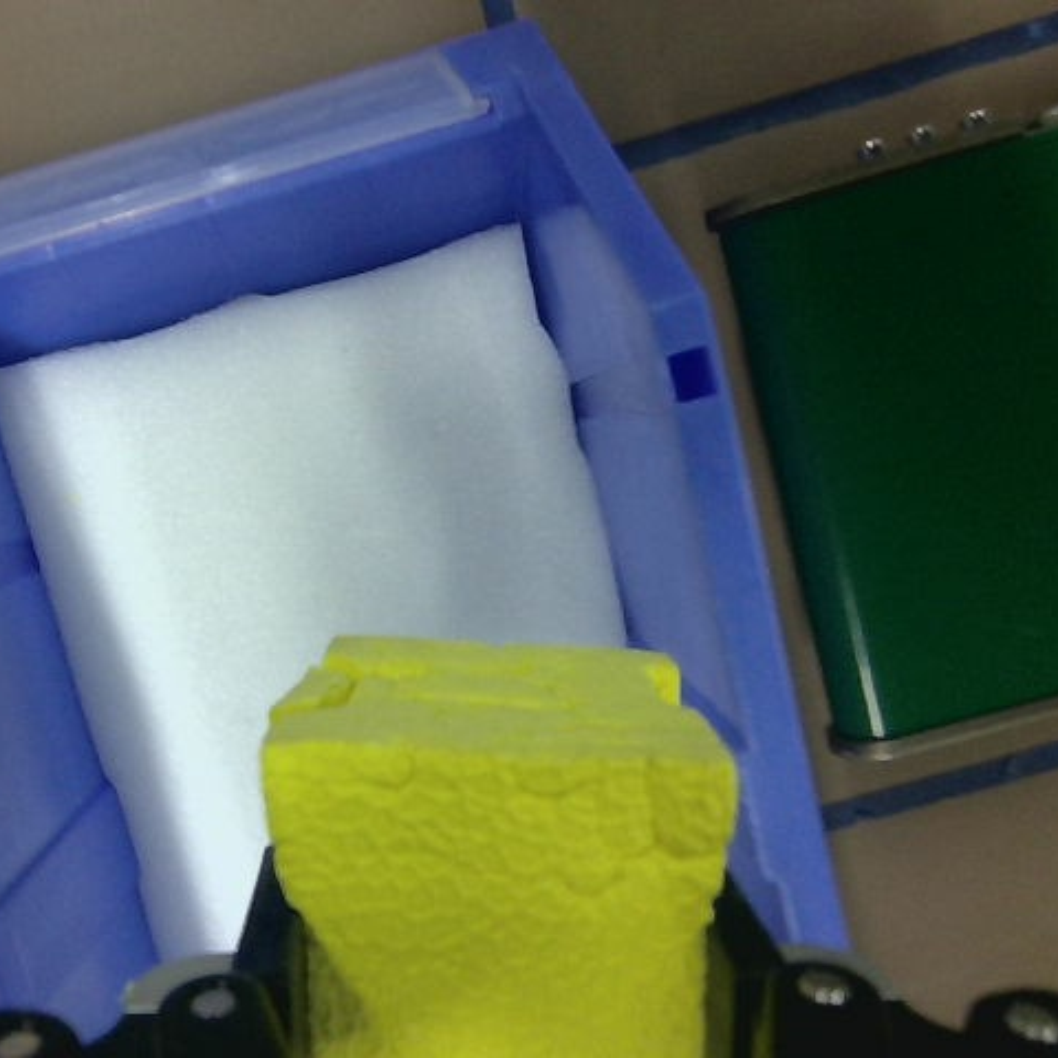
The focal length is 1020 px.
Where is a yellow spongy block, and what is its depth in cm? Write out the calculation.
Location: (499, 816)
Endpoints: (276, 848), (724, 848)
Size in the image = 724 - 276 = 448 px
Physical size ≈ 5.5 cm
Distance = focal length × physical size / size in the image = 1020 × 5.5 / 448 = 12.5 cm
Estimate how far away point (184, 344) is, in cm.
31.4
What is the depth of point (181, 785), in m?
0.325
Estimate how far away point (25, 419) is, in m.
0.316
